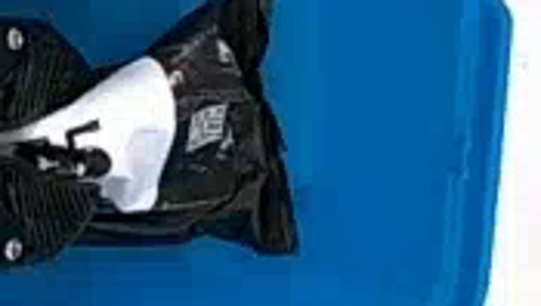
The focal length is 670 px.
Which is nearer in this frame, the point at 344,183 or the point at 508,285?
the point at 344,183

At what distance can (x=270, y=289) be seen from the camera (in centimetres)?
24.0

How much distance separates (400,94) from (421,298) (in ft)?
0.235

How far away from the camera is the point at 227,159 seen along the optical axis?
212 mm

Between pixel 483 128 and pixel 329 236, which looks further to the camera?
pixel 329 236

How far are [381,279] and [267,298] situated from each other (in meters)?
0.043

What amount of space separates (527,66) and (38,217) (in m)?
0.263

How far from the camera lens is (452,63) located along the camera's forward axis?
0.214 m

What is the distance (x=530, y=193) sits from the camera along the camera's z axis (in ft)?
1.160

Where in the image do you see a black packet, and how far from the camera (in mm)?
[214, 125], 207 mm

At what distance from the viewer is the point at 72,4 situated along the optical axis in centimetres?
22.1

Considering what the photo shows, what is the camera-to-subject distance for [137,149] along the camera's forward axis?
7.50 inches

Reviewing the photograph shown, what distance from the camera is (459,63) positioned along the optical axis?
213mm

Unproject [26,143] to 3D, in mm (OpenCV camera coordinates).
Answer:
(-53, -2, 149)

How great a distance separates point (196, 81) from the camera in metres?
0.202

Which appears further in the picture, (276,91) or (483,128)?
(276,91)

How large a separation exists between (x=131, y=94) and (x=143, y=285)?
0.259 feet

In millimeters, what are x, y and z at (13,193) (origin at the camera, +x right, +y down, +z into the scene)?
(-54, 8, 143)
